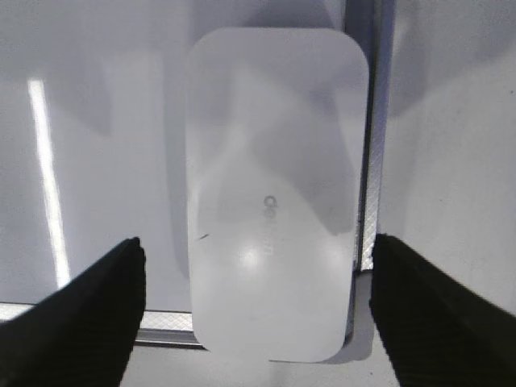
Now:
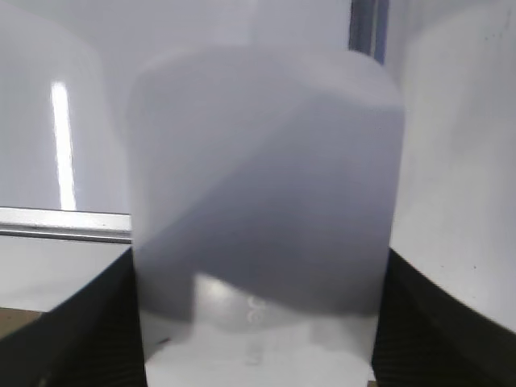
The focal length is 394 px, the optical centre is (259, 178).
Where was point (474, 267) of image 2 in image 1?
hidden
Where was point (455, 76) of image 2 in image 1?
[470, 135]
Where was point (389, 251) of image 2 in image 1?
on the gripper
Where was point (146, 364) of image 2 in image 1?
moved
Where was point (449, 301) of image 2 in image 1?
on the gripper
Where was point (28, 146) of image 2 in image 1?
out of view
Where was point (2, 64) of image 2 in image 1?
out of view
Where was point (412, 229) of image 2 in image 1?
hidden
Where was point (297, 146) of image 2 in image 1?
out of view
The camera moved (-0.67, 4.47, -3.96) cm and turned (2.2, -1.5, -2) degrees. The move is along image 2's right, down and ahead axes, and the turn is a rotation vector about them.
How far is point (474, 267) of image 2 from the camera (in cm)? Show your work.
Same point in image 1: hidden, so can't triangulate
Estimated depth ≈ 23.0 cm
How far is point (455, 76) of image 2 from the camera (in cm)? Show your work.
Same point in image 1: (470, 135)
Lens distortion: small
Corrected for the turn = (470, 135) rotated by (-2.2, 1.5, 2) degrees = (484, 157)
Disparity in y = 157 − 76 = 81 px
Pixels from centre = 157 − 178 = -21 px
Depth = (focal length × move down − pixels from centre × move ahead) / disparity = (394 × 4.47 − (-21) × (-3.96)) / 81 = (1761.18 − 83.16) / 81 = 1678.02 / 81 = 20.7 cm
